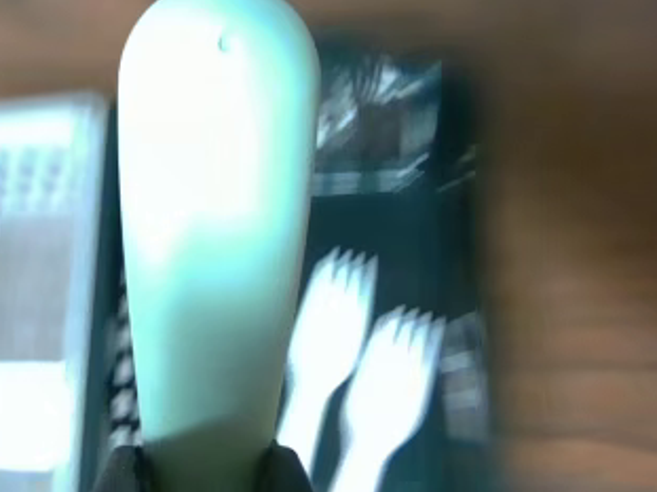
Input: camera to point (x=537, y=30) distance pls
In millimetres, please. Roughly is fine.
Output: 315 mm.
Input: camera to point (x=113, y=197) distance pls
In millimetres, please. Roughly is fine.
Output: 230 mm.
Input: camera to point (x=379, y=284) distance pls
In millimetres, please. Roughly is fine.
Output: 288 mm.
